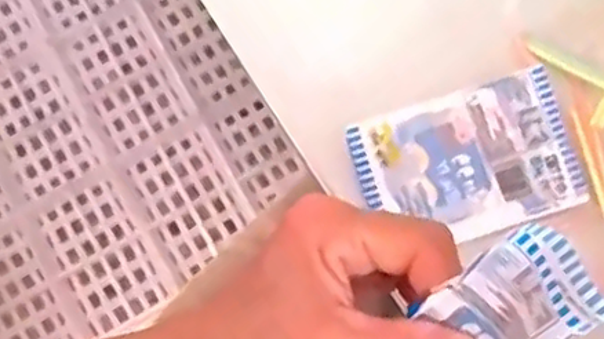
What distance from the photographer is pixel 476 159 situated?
1.359ft

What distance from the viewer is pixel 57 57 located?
835 millimetres

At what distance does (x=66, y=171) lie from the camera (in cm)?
79.8

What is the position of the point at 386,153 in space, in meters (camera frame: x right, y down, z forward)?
(0.042, -0.008, 0.415)

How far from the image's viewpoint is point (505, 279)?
27.4 centimetres

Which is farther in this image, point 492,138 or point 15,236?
point 15,236

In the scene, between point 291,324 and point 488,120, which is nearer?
point 291,324

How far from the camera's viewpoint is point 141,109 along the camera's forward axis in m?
0.81

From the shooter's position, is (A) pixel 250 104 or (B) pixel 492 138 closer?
(B) pixel 492 138

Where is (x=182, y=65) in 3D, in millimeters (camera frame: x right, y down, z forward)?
(-114, -100, 820)

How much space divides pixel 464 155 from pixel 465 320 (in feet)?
0.45

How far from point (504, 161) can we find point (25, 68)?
0.57 meters

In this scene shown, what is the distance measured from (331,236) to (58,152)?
55.9cm

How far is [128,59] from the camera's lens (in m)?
0.83

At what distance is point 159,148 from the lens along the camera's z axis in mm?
803

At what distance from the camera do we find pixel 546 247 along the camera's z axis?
10.43 inches

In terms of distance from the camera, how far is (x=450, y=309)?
0.29m

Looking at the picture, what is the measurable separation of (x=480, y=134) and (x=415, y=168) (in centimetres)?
3.7

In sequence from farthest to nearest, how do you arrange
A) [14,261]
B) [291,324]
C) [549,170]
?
[14,261] > [549,170] > [291,324]

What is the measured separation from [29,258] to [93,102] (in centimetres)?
15.9

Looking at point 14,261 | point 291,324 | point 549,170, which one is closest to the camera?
point 291,324

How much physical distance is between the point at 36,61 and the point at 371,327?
2.055ft

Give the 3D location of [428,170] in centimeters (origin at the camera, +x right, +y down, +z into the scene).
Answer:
(6.3, 0.0, 41.4)
